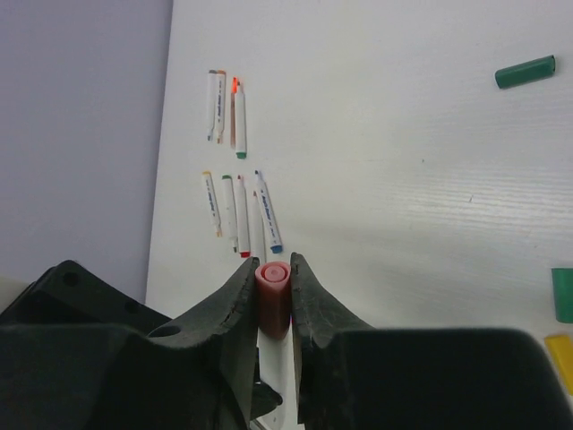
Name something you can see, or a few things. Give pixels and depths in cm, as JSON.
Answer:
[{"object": "pink cap", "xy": [272, 300], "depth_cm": 12.1}]

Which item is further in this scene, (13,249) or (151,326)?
(13,249)

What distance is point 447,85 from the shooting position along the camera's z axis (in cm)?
26.1

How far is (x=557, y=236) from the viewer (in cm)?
20.3

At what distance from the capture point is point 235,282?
0.11 meters

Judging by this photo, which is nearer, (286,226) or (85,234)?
(286,226)

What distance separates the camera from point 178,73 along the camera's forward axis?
681 mm

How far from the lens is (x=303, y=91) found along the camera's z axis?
391 millimetres

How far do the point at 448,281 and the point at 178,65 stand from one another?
25.22 inches

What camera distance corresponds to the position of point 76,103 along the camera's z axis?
65.3 centimetres

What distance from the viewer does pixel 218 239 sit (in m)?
0.52

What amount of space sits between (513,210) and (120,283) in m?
0.74

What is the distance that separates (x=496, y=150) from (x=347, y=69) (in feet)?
0.55

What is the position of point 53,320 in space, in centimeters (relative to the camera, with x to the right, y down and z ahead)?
(-11.4, 5.0, 16.9)

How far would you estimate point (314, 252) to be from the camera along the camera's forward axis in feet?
1.19

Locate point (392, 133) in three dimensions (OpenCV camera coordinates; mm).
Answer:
(88, -71, 297)

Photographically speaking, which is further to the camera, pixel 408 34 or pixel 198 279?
pixel 198 279

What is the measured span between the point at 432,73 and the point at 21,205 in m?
0.69
